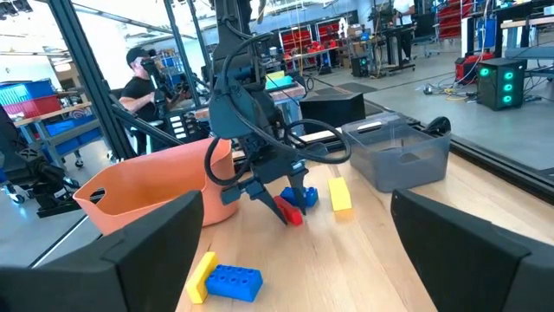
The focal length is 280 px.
farther from lens, point column 255, row 244 or point column 434, row 232	Point column 255, row 244.
which nearer point column 142, row 298 or point column 381, row 170	Point column 142, row 298.
farther from viewpoint point column 416, row 239 vs point column 503, row 122	Point column 503, row 122.
